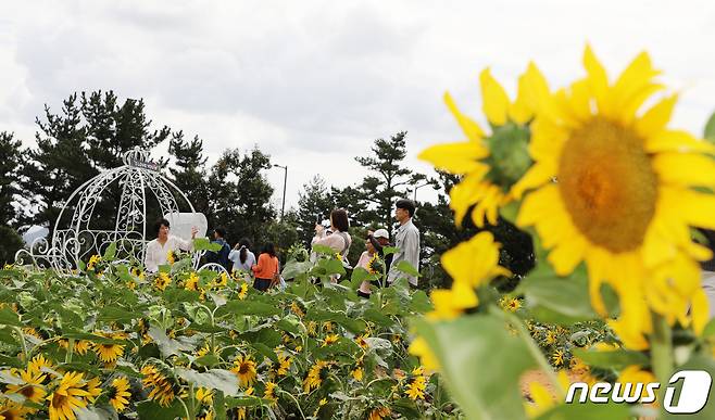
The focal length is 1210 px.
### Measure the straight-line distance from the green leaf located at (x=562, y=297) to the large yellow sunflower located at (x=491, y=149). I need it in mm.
164 mm

